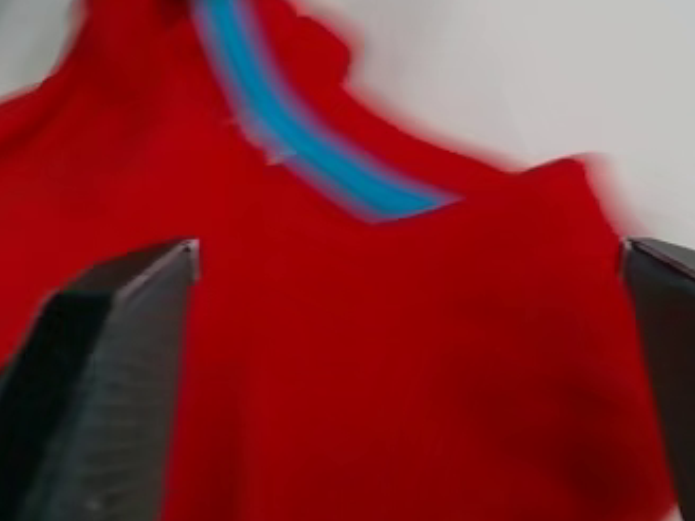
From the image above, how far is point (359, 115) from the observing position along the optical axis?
0.20 m

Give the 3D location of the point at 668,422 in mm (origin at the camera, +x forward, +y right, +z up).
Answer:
(92, 35, -18)

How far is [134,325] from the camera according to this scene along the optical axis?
0.258 ft

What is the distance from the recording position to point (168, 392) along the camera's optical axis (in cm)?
9.3

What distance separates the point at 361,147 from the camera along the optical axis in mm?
198

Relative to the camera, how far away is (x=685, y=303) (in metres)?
0.09

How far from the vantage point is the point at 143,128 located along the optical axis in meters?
0.22

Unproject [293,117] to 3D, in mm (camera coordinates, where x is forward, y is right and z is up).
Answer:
(209, -14, 37)

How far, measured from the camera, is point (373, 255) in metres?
0.17

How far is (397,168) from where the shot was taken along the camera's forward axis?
19.0 cm

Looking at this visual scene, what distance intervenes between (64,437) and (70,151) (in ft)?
0.56

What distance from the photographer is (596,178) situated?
0.555 ft

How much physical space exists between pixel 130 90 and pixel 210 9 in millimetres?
35

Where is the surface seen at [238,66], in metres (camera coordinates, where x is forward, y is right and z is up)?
(0.222, -0.030, 0.053)
